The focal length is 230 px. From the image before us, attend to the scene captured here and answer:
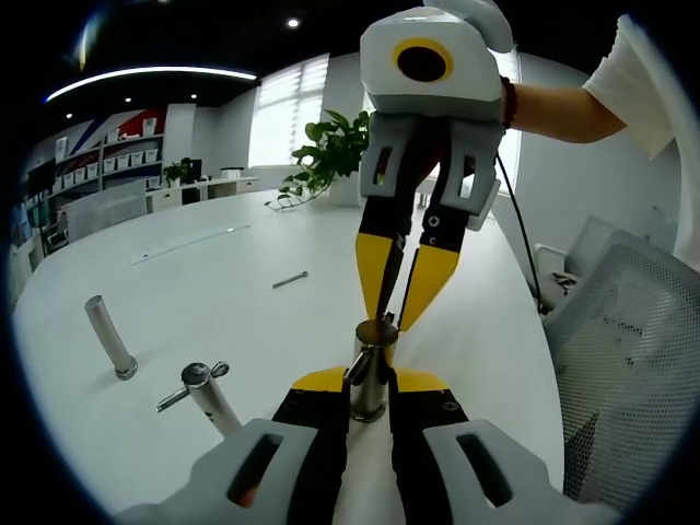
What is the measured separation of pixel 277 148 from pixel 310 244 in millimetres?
3551

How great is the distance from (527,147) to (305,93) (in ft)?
9.769

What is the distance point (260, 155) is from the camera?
3.360 metres

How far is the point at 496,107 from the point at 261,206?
764mm

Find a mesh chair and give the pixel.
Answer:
[634, 350]

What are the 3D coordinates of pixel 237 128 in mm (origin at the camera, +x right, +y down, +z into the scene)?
(-2529, -2741, 3472)

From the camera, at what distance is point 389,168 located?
0.392ft

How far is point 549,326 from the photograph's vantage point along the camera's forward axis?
20.6 cm

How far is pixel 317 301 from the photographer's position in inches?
9.26

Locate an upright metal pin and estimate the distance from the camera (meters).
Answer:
(372, 361), 0.099 meters

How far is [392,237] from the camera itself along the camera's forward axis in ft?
0.381

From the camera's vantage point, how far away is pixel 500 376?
0.491 feet

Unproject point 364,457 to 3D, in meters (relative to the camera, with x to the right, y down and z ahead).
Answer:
(0.000, 0.103, 0.093)

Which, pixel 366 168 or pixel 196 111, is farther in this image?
pixel 196 111

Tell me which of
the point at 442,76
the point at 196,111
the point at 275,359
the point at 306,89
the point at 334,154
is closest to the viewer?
the point at 442,76

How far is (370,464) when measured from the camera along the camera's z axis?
90 mm

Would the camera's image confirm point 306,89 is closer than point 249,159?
Yes

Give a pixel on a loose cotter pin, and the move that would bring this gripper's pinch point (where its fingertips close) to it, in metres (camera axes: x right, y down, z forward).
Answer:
(289,280), offset (-0.094, -0.042, 0.149)

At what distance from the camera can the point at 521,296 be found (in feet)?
0.928

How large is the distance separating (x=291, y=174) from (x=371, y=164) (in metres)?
3.404
